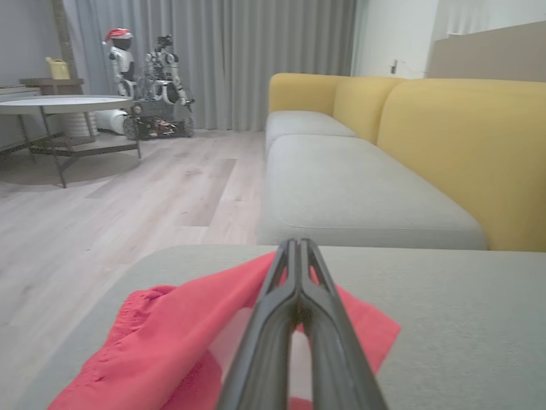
Pixel (x=83, y=218) is at a depth of 1.48 metres.
The z-distance from the camera to pixel (x=281, y=47) is 3.58 metres.
From the lens, pixel (x=348, y=73) is about 3.67 metres away.
The distance between the lens and pixel (x=220, y=164) is 2.41 metres.
The scene depth at pixel (x=283, y=165) is 1.10 metres.
The camera is separated from pixel (x=113, y=120) by 3.25 metres.
From where the picture was taken, pixel (x=323, y=94) is about 2.87 metres away.
The distance of pixel (x=220, y=164) from pixel (x=281, y=47) is about 2.01 metres.
